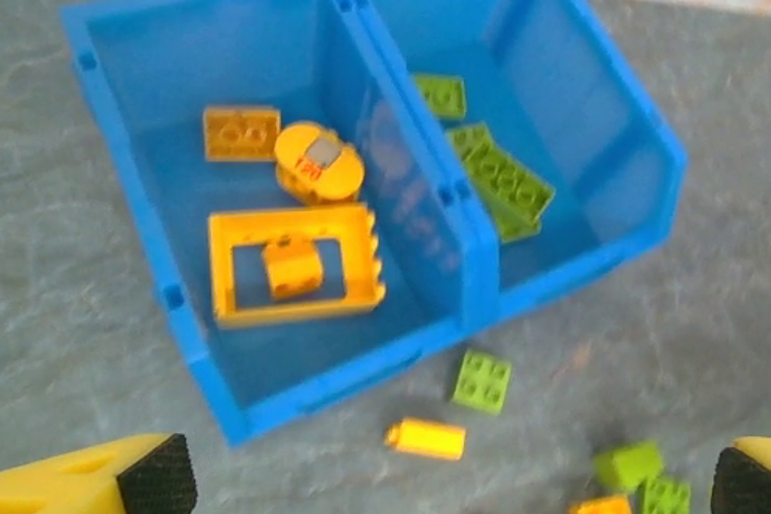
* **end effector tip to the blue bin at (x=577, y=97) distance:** 37.8 centimetres
